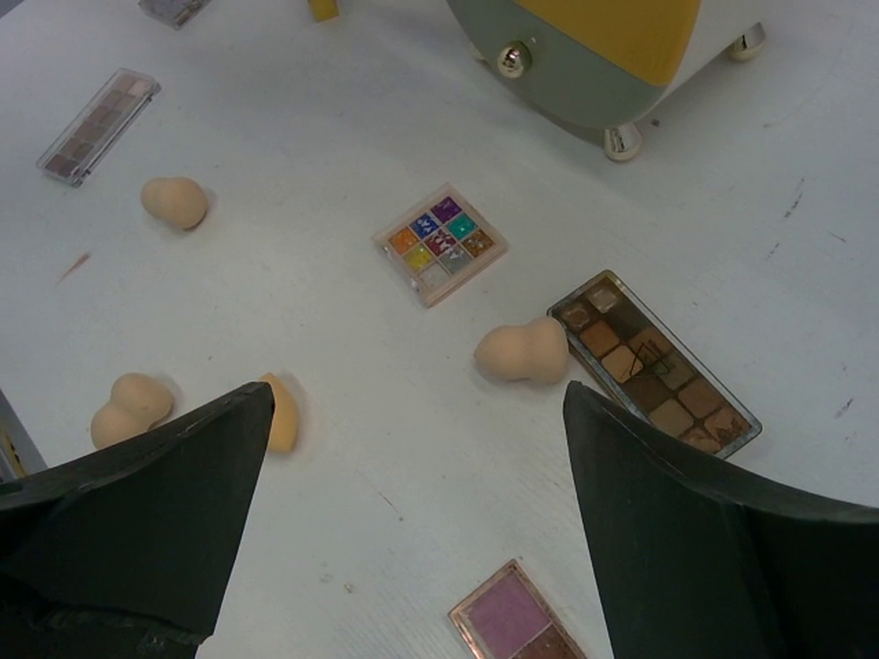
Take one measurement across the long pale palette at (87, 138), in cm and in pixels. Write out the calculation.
Actual span ≈ 13.6 cm
Edge pixels: (54, 179), (142, 73)
Span in pixels = √((142 - 54)² + (179 - 73)²) = 138 px
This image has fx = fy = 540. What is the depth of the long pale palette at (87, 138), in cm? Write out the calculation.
Depth = focal length · actual span / span in pixels = 540 · 13.6 / 138 = 53.2 cm
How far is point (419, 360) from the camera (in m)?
0.355
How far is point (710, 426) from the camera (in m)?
0.296
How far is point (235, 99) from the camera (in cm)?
49.2
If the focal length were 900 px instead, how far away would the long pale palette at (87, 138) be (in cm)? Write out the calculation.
Depth = focal length · actual span / span in pixels = 900 · 13.6 / 138 = 88.7 cm
